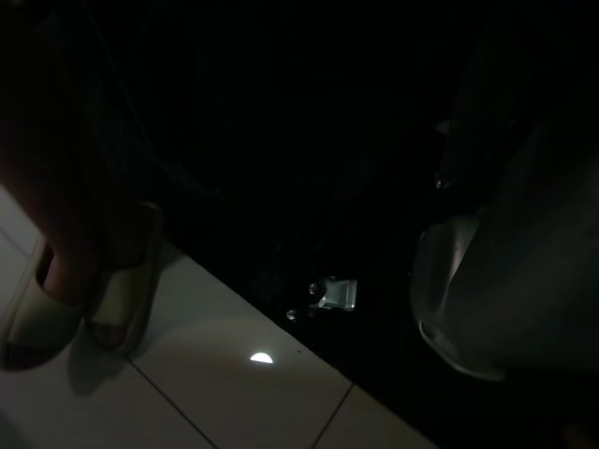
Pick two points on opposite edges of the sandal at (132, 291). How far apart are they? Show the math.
Real size ≈ 19.1 cm
Edge pixels: (102, 347), (161, 239)
Size in the image = √((161 − 102)² + (347 − 239)²) = 123 px
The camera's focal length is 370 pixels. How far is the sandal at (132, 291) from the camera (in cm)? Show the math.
Depth = focal length × real size / size in the image = 370 × 19.1 / 123 = 57.5 cm
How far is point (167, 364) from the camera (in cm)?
56.1
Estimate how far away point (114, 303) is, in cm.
55.9
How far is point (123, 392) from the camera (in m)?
0.557
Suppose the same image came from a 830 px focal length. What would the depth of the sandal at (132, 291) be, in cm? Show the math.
Depth = focal length × real size / size in the image = 830 × 19.1 / 123 = 128.9 cm
